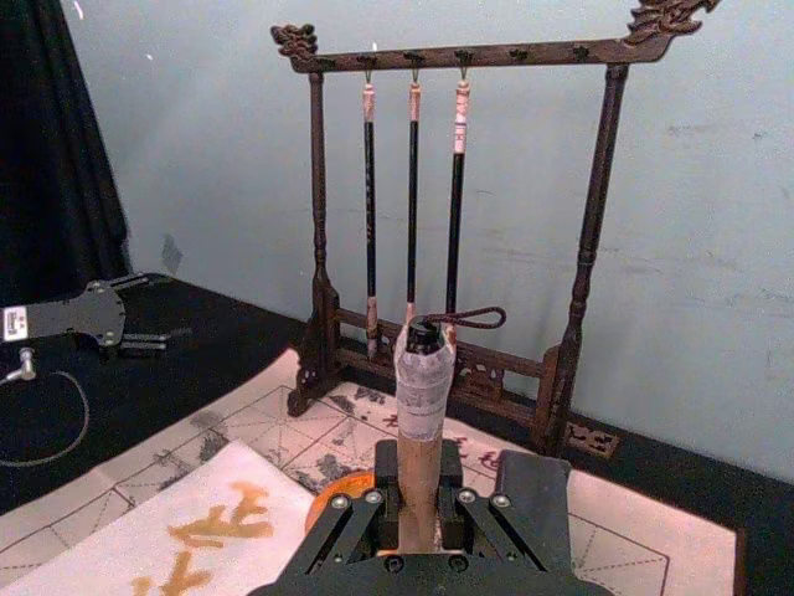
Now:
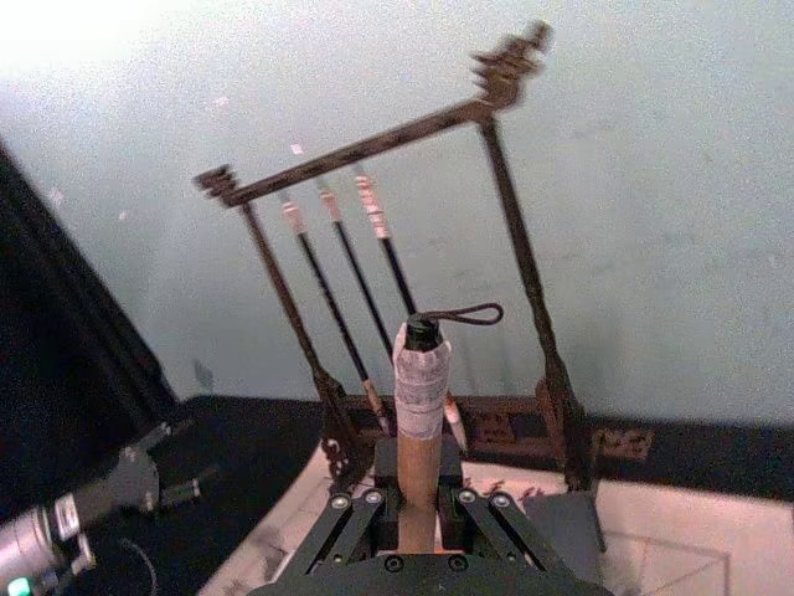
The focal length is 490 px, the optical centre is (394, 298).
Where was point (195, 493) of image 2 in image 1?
[160, 347]
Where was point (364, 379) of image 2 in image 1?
[370, 295]
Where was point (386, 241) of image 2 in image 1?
[460, 157]
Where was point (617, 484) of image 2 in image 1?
[577, 472]
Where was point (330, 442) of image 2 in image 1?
[305, 350]
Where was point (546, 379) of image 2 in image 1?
[560, 346]
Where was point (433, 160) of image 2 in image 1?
[515, 108]
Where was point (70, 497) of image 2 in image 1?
[22, 308]
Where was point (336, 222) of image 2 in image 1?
[415, 122]
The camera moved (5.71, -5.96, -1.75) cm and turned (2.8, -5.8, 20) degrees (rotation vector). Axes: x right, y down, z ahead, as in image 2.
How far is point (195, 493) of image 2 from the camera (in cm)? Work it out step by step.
Match in image 1: (160, 347)
Lens distortion: small
Without the rotation = (160, 347) rotated by (-2.8, 5.8, -20) degrees = (249, 435)
Parallax in y = 435 - 493 = -58 px
Pixels from centre = 435 - 298 = 137 px
Depth = (focal length × move down - pixels from centre × move ahead) / parallax = (490 × (-5.96) - 137 × (-1.75)) / (-58) = (-2920.4 - (-239.75)) / (-58) = -2680.65 / (-58) = 46.2 cm
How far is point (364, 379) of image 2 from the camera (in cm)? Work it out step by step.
Match in image 1: (370, 295)
Lens distortion: small
Without the rotation = (370, 295) rotated by (-2.8, 5.8, -20) degrees = (423, 318)
Parallax in y = 318 - 379 = -61 px
Pixels from centre = 318 - 298 = 20 px
Depth = (focal length × move down - pixels from centre × move ahead) / parallax = (490 × (-5.96) - 20 × (-1.75)) / (-61) = (-2920.4 - (-35)) / (-61) = -2885.4 / (-61) = 47.3 cm
